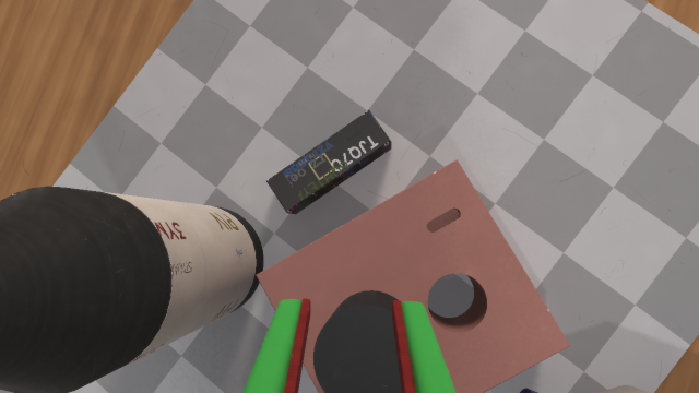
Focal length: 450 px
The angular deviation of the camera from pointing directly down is 7°.
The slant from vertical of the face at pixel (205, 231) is 0°.
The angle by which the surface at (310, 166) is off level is 0°.
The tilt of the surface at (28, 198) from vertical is 28°.
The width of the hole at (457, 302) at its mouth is 0.03 m.
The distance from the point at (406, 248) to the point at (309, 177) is 0.06 m.
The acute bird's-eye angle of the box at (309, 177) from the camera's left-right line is 34°.
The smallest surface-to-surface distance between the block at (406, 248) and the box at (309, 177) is 0.02 m.
